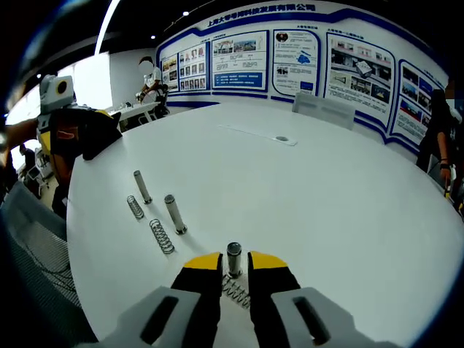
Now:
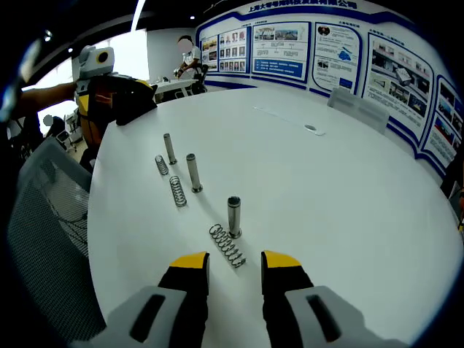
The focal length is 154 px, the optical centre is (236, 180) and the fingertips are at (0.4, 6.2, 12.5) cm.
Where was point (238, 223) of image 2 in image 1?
[238, 265]
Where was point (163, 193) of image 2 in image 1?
[144, 239]
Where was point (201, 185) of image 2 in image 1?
[185, 225]
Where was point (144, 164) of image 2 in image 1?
[118, 205]
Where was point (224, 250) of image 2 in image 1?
[226, 289]
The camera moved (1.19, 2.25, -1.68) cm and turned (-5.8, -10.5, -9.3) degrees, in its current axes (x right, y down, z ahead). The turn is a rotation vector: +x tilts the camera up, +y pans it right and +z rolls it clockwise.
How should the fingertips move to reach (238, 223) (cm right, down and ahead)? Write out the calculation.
In image 1: (238, 265)
Lens distortion: too large to triangulate
Depth by eye ≈ 14.8 cm
Right of the camera = (x - centre x) · depth / focal length = (238 - 236) · 14.8 / 154 = 0.2 cm
Down from the camera = (y - centre y) · depth / focal length = (223 - 180) · 14.8 / 154 = 4.1 cm
From the fingertips = (right, down, depth) - fingertips = (0.2, 4.1, 14.8) - (0.4, 6.2, 12.5) = (-0.2, -2.1, 2.3) cm
Is that point where the fingertips would close? no
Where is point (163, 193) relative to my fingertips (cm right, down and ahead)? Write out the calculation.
In image 1: (144, 239)
Lens distortion: too large to triangulate
Depth by eye ≈ 21.1 cm
Right of the camera ≈ -10.9 cm
Down from the camera ≈ 2.0 cm
From the fingertips = (right, down, depth) - fingertips = (-10.9, 2.0, 21.1) - (0.4, 6.2, 12.5) = (-11.3, -4.2, 8.6) cm
Is that point where the fingertips would close? no
